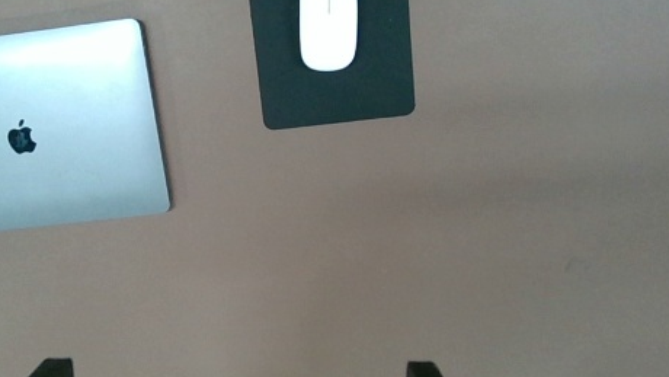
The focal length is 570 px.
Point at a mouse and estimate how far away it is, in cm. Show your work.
Position in the image: (326, 12)
Edge pixels: (300, 13), (357, 13)
Size in the image = 357 - 300 = 57 px
Real size ≈ 5.7 cm
Distance from the camera = focal length * real size / size in the image = 570 * 5.7 / 57 = 57.0 cm
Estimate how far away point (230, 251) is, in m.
0.65
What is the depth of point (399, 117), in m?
0.61
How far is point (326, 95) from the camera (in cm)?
60.8
